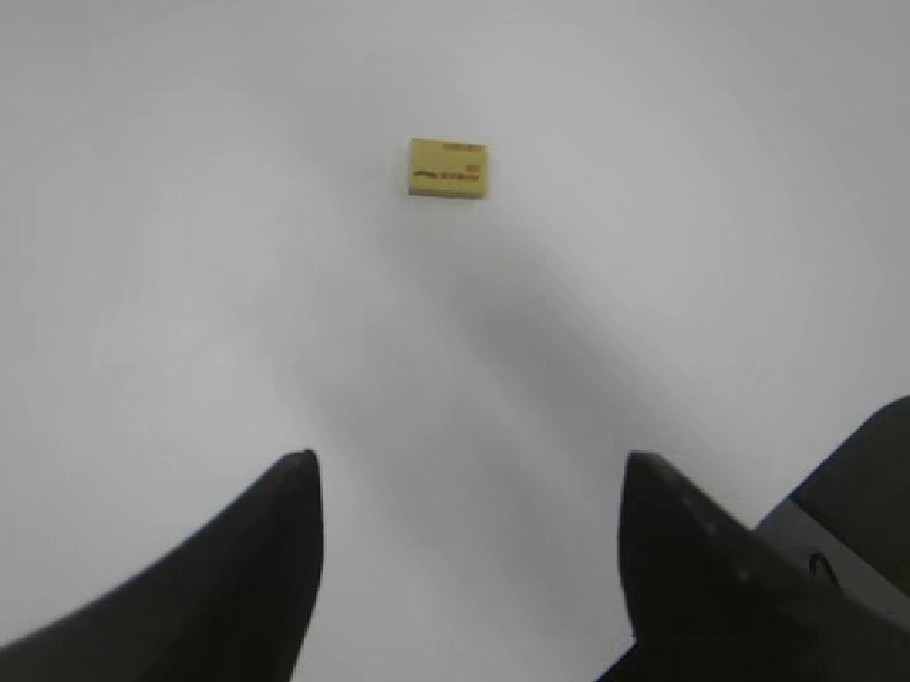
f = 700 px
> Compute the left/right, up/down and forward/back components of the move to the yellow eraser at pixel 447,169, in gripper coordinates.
left by 0.7cm, up by 2.9cm and forward by 19.2cm
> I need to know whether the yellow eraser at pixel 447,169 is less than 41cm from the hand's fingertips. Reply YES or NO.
YES
